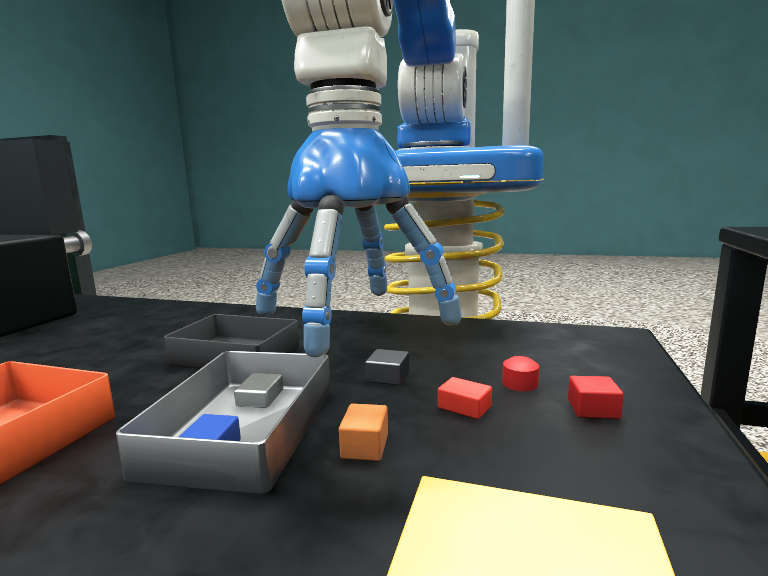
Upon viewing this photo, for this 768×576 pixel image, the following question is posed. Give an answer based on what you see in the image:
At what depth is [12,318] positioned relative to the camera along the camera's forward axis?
0.840 metres

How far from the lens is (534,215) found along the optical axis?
636.5 centimetres

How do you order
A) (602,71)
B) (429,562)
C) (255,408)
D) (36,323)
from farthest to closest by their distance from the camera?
1. (602,71)
2. (36,323)
3. (255,408)
4. (429,562)

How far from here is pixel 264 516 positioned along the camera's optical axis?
1.204 feet

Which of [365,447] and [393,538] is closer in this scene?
[393,538]

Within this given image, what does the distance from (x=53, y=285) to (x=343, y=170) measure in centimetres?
84.8

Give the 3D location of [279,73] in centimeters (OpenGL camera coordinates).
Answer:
(-158.3, 324.9, -697.1)

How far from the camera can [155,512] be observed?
1.230ft

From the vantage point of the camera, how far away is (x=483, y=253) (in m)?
0.956

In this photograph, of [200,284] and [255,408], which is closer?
[255,408]

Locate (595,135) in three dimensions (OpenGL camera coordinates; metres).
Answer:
(2.723, 1.964, -5.926)

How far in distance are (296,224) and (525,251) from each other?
6472 mm

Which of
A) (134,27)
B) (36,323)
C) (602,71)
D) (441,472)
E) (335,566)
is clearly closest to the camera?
(335,566)

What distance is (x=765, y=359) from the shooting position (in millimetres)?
2692

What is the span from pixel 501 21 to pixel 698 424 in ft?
21.785

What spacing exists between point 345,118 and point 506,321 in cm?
58.5

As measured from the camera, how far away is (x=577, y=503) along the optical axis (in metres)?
0.323

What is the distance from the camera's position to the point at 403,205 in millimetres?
372

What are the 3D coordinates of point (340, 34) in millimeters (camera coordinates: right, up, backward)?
(-32, 188, -341)

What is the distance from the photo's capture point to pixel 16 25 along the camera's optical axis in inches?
198.54

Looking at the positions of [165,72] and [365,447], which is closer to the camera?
[365,447]

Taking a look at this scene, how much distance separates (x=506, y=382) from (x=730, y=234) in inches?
51.31

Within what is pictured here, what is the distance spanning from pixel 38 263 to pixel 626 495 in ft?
3.344
